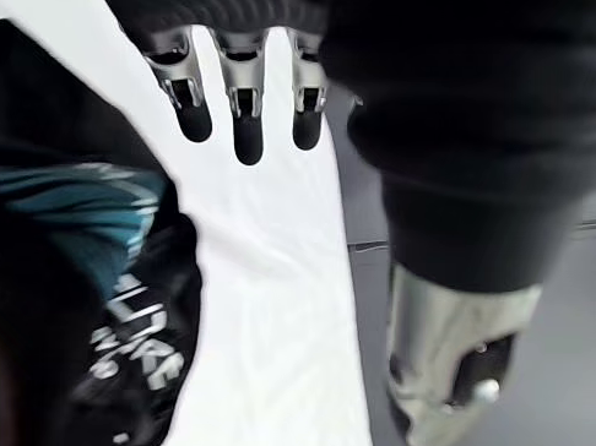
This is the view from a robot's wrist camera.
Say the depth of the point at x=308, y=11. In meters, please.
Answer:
0.069 meters
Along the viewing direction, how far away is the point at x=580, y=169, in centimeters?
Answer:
5.9 centimeters
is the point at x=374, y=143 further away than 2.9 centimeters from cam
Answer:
yes
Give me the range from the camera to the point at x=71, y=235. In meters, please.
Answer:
0.151 meters
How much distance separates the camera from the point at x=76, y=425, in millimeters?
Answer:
163 millimeters
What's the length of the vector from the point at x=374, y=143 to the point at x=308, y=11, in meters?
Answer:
0.028 meters
